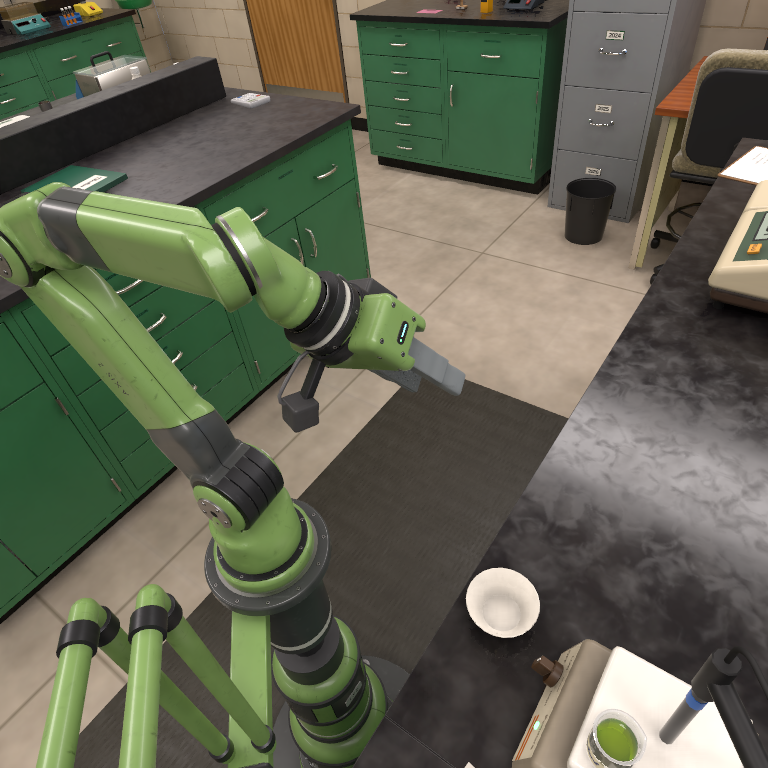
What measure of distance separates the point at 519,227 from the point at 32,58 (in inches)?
136.47

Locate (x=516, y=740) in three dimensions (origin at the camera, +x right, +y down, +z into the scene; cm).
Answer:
(13.6, 36.5, 58.1)

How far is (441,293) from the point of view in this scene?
2.792m

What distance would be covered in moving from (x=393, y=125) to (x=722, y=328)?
3131 mm

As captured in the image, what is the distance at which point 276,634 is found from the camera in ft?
2.678

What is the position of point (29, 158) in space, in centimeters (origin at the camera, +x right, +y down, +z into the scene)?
(-114.4, -72.8, 183.1)

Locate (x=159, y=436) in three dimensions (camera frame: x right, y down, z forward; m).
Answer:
(-0.244, 0.057, 0.616)

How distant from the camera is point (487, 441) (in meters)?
2.074

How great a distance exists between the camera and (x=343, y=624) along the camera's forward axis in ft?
3.383

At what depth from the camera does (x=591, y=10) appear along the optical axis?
260.6 centimetres

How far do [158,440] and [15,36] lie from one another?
4655 mm

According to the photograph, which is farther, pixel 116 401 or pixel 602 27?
pixel 602 27

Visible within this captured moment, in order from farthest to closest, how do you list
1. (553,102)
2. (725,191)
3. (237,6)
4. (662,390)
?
(237,6)
(553,102)
(725,191)
(662,390)

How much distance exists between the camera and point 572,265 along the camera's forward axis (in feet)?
9.385

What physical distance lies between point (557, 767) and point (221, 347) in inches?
67.88

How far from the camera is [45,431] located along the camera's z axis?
156.1cm

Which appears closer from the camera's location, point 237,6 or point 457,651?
point 457,651

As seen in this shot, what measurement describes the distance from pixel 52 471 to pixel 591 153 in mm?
2866

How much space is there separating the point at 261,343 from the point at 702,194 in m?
2.716

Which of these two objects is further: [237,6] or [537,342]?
[237,6]

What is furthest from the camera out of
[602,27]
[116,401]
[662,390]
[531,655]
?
[602,27]

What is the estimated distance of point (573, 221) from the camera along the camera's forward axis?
292.9 cm

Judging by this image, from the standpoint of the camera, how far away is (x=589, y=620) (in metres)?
0.662
